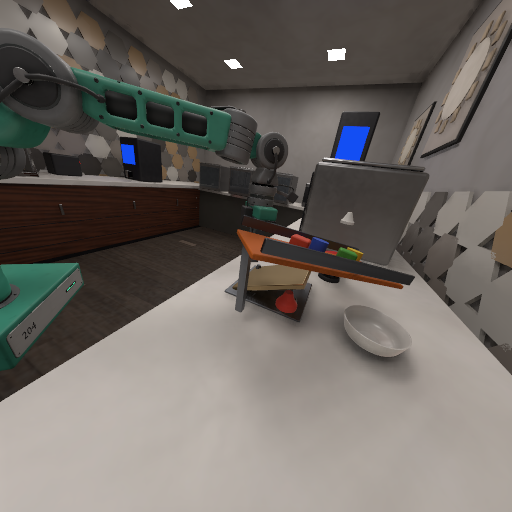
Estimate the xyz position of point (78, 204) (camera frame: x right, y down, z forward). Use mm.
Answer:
(-2148, -623, 2193)

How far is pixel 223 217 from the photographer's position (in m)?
3.929

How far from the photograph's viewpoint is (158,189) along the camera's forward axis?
10.116 feet

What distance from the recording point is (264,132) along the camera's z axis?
14.034 ft

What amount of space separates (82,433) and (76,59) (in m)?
4.305

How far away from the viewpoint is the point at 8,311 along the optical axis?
1.169 feet

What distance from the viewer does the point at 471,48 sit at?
1534 millimetres

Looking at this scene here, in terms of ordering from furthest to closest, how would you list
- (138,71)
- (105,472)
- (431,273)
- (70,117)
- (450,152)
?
(138,71), (450,152), (431,273), (70,117), (105,472)

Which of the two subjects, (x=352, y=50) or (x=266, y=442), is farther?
(x=352, y=50)

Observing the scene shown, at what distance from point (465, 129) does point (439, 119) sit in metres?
0.657

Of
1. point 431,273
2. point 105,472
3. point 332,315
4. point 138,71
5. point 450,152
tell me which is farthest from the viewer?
point 138,71

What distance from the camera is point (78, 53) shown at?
2475mm

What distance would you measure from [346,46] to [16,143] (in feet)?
12.836

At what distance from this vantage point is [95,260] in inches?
91.33

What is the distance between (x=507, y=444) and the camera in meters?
0.256

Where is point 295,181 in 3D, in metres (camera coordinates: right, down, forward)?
(0.707, -1.334, 3.245)

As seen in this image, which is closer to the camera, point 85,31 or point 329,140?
point 85,31

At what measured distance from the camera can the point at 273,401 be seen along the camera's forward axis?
0.265 meters

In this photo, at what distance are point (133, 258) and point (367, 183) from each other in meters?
2.795

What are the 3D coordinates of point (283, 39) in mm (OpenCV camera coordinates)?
(391, -3078, 2576)

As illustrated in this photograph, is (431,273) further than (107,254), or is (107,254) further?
(107,254)

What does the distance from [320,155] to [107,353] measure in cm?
464.9

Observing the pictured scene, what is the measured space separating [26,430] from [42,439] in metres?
0.024
